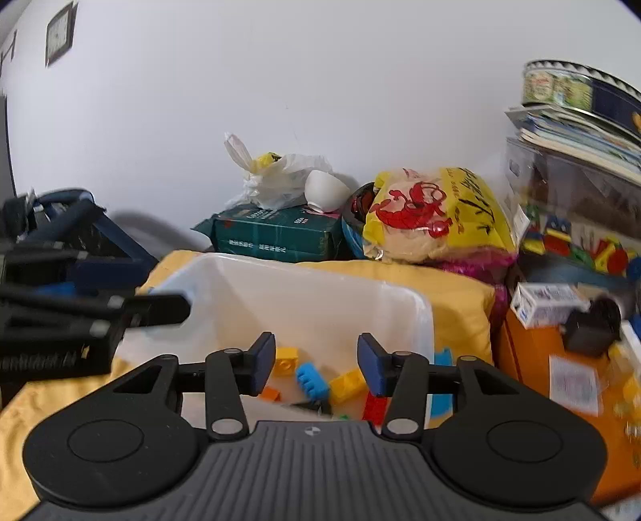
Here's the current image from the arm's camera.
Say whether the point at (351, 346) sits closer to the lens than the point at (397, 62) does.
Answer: Yep.
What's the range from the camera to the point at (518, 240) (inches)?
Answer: Roughly 13.9 inches.
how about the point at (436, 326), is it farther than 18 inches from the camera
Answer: Nope.
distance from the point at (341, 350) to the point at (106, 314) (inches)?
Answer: Roughly 10.9 inches.
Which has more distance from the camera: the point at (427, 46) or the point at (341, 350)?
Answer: The point at (427, 46).
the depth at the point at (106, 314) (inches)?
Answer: Roughly 4.1 inches.
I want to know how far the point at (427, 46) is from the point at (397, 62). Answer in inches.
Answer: Roughly 3.1 inches.
